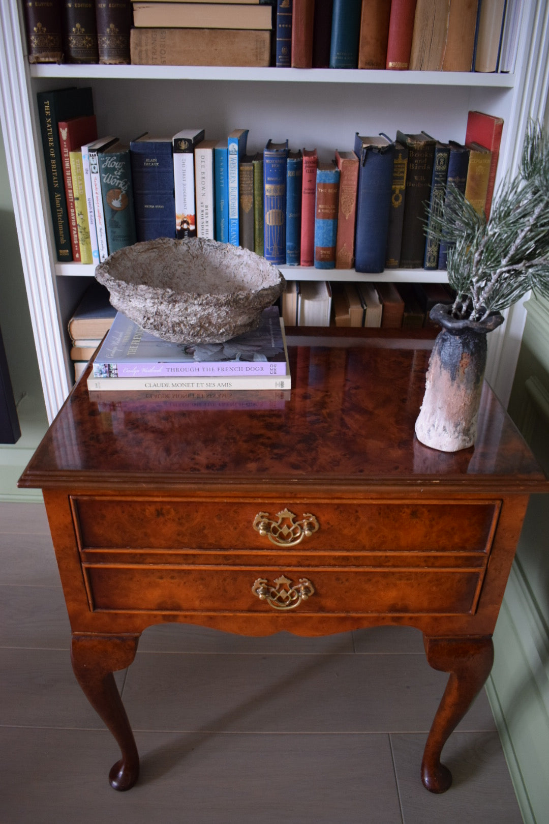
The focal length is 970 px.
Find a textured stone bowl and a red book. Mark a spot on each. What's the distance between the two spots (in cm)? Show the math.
Textured stone bowl: pixel (191, 288), depth ≈ 142.6 cm
Red book: pixel (68, 144), depth ≈ 147.3 cm
Offset in the image plane ≈ 29.5 cm
Depth offset = 147.3 − 142.6 = 4.7 cm
Distance = √(offset in the image plane² + depth offset²) = √(29.5² + 4.7²) = 29.9 cm
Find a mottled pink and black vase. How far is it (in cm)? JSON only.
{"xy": [453, 381], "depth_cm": 115.6}
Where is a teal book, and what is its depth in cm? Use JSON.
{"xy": [436, 203], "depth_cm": 149.2}
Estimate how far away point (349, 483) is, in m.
1.150
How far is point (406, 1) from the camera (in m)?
1.374
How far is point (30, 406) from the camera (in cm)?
189.8
